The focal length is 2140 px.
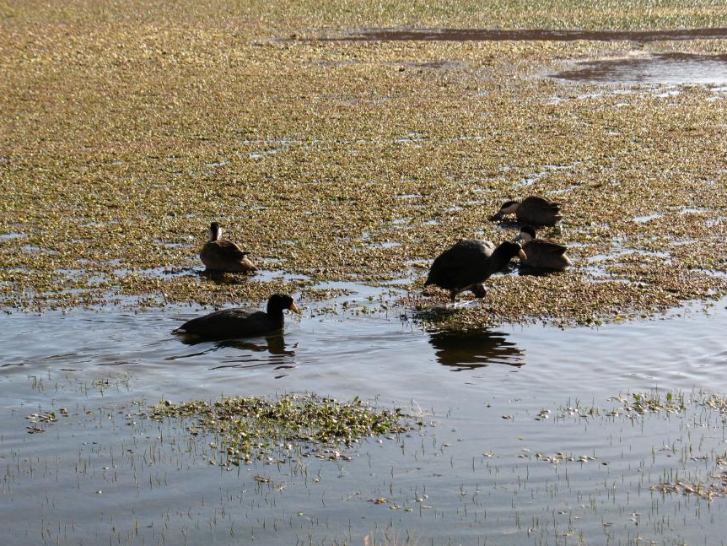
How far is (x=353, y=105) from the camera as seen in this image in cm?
4712

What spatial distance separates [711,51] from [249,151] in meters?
28.2

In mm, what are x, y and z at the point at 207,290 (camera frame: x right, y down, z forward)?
(-1809, 206, 24846)

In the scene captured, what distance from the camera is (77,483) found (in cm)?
1588

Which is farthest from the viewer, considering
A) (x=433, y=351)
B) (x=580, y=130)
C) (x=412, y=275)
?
(x=580, y=130)

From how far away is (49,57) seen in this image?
60022 mm

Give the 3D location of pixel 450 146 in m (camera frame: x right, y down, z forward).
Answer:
(1.58, -2.30, 38.82)

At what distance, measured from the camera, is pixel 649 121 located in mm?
43076

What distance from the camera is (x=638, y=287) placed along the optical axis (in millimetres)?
24651

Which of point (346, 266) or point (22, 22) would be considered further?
point (22, 22)

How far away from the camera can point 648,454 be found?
16.5m

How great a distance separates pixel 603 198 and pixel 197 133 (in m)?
11.8

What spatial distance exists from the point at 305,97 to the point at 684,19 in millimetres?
30526

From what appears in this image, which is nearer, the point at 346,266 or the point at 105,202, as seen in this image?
the point at 346,266

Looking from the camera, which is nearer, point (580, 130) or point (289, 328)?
point (289, 328)

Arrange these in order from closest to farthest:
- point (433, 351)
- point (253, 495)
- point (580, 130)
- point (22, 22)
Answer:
point (253, 495)
point (433, 351)
point (580, 130)
point (22, 22)

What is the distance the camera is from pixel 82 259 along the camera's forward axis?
27.0m

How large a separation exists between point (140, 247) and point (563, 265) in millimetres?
5716

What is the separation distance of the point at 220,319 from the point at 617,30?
171ft

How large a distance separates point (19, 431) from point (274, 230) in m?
11.9

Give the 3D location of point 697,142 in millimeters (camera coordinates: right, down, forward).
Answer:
(6132, -2397, 39267)

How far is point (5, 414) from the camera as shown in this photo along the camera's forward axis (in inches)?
722

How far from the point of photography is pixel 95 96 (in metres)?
49.5
